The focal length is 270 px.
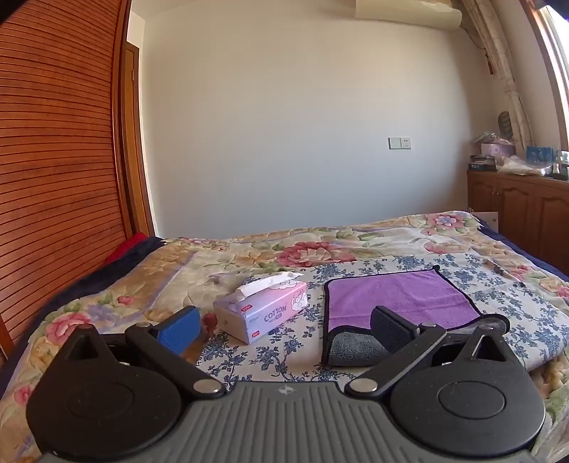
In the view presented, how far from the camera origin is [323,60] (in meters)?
1.55

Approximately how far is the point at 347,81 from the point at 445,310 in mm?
1749

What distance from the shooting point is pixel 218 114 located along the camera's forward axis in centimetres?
170.5

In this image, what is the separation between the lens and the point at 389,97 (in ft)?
5.21

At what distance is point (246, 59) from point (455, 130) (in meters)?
1.67

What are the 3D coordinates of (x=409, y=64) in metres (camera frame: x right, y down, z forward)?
(0.920, -1.373, 1.489)

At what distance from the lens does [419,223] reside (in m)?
1.04

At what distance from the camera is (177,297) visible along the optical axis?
0.63 m

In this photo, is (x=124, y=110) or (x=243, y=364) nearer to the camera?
(x=243, y=364)

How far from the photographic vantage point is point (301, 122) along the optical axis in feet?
5.57

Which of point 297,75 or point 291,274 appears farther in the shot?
point 297,75

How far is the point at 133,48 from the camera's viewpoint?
1431 mm

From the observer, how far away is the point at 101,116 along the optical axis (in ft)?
2.37

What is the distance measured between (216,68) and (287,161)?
92.4cm

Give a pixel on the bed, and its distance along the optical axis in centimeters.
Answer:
(248, 249), 101.1 centimeters

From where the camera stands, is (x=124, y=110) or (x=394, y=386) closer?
(x=394, y=386)

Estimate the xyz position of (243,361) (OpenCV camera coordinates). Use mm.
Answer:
(-65, 170, 364)

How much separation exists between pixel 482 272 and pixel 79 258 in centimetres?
114.5
